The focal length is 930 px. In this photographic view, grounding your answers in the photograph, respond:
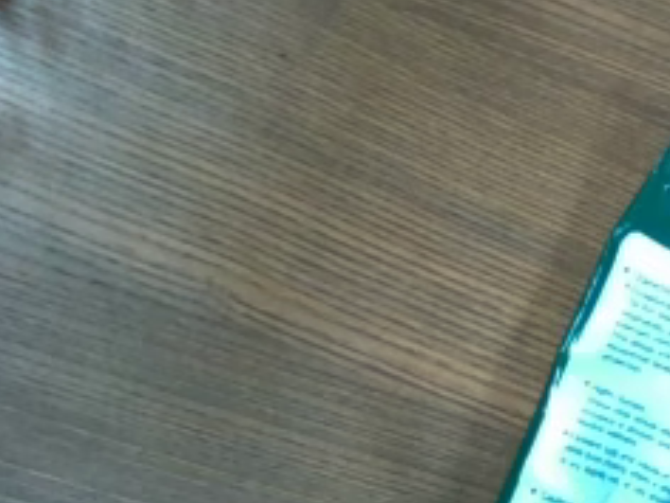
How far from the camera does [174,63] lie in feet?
0.887

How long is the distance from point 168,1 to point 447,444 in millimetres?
149

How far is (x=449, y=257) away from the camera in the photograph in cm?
26.9

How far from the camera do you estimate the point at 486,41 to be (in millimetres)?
268

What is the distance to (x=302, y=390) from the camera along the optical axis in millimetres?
271

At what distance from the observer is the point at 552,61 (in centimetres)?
26.8

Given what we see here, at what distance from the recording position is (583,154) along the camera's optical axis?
0.879ft

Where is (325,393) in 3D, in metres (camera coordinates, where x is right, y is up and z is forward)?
(-0.002, -0.041, 0.270)

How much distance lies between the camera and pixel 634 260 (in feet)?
0.832

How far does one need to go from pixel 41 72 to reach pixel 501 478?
6.81 inches

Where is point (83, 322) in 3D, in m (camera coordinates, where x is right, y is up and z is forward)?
(-0.067, -0.020, 0.272)

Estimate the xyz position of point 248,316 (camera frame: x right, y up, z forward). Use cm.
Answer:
(-2.3, -1.8, 27.1)

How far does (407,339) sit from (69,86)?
0.383 feet

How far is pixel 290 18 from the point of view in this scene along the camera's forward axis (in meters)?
0.269

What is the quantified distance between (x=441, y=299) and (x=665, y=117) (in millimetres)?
88

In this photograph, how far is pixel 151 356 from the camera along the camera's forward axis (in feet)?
0.890

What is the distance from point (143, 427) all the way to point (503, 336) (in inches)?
4.13

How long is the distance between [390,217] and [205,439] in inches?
3.20
